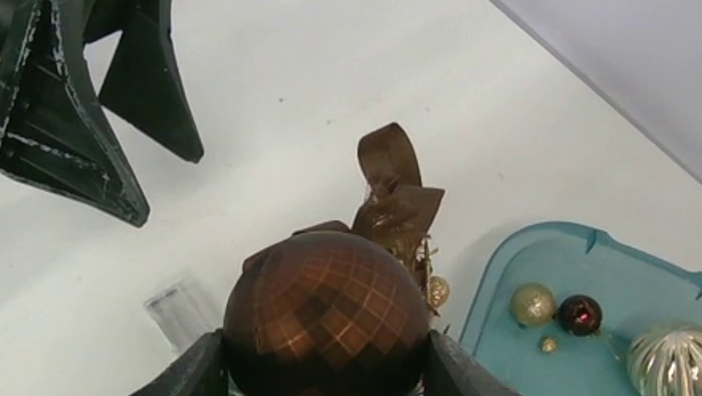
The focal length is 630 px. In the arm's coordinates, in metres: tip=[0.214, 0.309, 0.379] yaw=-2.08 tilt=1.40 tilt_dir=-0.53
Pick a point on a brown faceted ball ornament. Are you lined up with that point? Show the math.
Brown faceted ball ornament: pixel (326, 328)
Where the gripper would land, going straight down: (327, 345)
Gap right in the picture ~ -0.002 m
Gap up in the picture ~ -0.005 m, after correcting for the viewing angle (in raw pixels, the point is above the landing spot)
Picture right, in the arm's axes = (cos(yaw), sin(yaw)) = (cos(-2.08), sin(-2.08)) = (-0.487, -0.873)
Picture up, in the arm's axes = (-sin(yaw), cos(yaw)) = (0.873, -0.487)
Move = gap right * picture right + gap up * picture up = -0.002 * (-0.487, -0.873) + (-0.005) * (0.873, -0.487) = (-0.003, 0.004) m
Target = tip + move = (0.214, 0.309) + (-0.003, 0.004) = (0.211, 0.313) m
Length of the move = sqrt((-0.003)**2 + 0.004**2) = 0.005 m
Lined up (within 0.02 m)? 0.005 < 0.02, so yes
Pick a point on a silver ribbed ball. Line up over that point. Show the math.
Silver ribbed ball: pixel (677, 363)
Where the gripper would land, going straight down: (327, 345)
Gap right in the picture ~ 0.301 m
Gap up in the picture ~ 0.119 m, after correcting for the viewing angle (in raw pixels, the point is below the landing spot)
Picture right, in the arm's axes = (cos(yaw), sin(yaw)) = (cos(-2.08), sin(-2.08)) = (-0.487, -0.873)
Picture up, in the arm's axes = (-sin(yaw), cos(yaw)) = (0.873, -0.487)
Move = gap right * picture right + gap up * picture up = 0.301 * (-0.487, -0.873) + 0.119 * (0.873, -0.487) = (-0.043, -0.321) m
Target = tip + move = (0.214, 0.309) + (-0.043, -0.321) = (0.171, -0.012) m
Length of the move = sqrt((-0.043)**2 + (-0.321)**2) = 0.324 m
Lined up before the move (within 0.02 m)? 0.324 >= 0.02, so no
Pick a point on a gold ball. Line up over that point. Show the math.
Gold ball: pixel (533, 304)
Where the gripper would land, going straight down: (327, 345)
Gap right in the picture ~ 0.205 m
Gap up in the picture ~ 0.182 m
Picture right, in the arm's axes = (cos(yaw), sin(yaw)) = (cos(-2.08), sin(-2.08)) = (-0.487, -0.873)
Picture up, in the arm's axes = (-sin(yaw), cos(yaw)) = (0.873, -0.487)
Move = gap right * picture right + gap up * picture up = 0.205 * (-0.487, -0.873) + 0.182 * (0.873, -0.487) = (0.059, -0.268) m
Target = tip + move = (0.214, 0.309) + (0.059, -0.268) = (0.273, 0.041) m
Length of the move = sqrt(0.059**2 + (-0.268)**2) = 0.274 m
Lined up before the move (within 0.02 m)? 0.274 >= 0.02, so no
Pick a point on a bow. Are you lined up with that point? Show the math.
Bow: pixel (393, 192)
Where the gripper would land, going straight down: (327, 345)
Gap right in the picture ~ 0.033 m
Gap up in the picture ~ 0.100 m
Picture right, in the arm's axes = (cos(yaw), sin(yaw)) = (cos(-2.08), sin(-2.08)) = (-0.487, -0.873)
Picture up, in the arm's axes = (-sin(yaw), cos(yaw)) = (0.873, -0.487)
Move = gap right * picture right + gap up * picture up = 0.033 * (-0.487, -0.873) + 0.100 * (0.873, -0.487) = (0.071, -0.078) m
Target = tip + move = (0.214, 0.309) + (0.071, -0.078) = (0.285, 0.231) m
Length of the move = sqrt(0.071**2 + (-0.078)**2) = 0.105 m
Lined up (within 0.02 m)? 0.105 >= 0.02, so no
